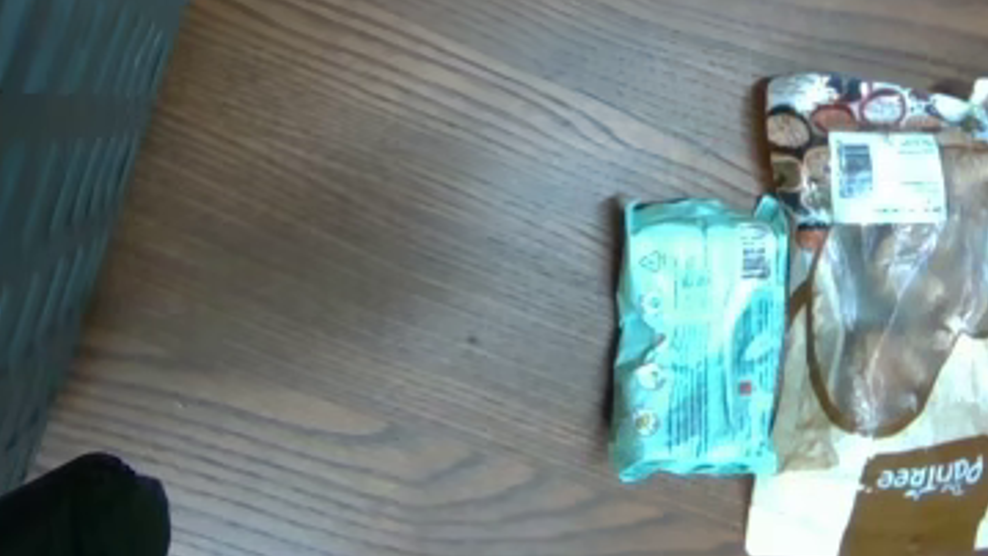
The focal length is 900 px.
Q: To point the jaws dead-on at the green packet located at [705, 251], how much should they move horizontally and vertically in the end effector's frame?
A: Right: 5.4 centimetres and down: 11.7 centimetres
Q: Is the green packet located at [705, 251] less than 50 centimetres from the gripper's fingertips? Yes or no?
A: Yes
